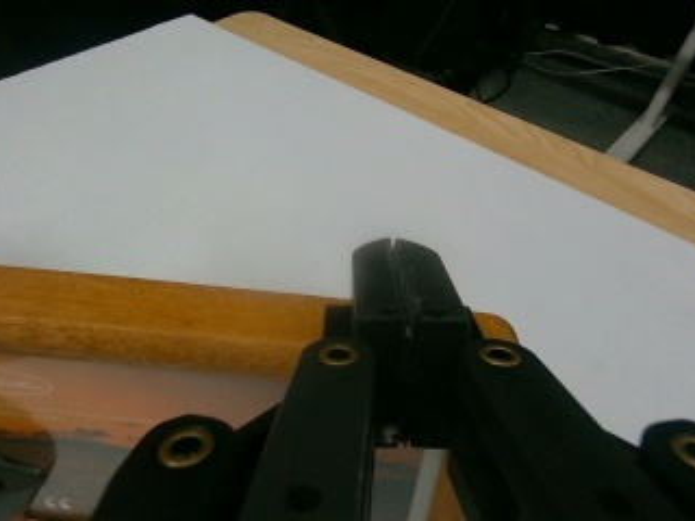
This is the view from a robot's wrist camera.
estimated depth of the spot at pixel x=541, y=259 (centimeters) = 29
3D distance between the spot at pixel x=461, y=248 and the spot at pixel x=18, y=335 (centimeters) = 24
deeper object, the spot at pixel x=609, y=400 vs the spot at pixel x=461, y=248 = spot at pixel x=461, y=248
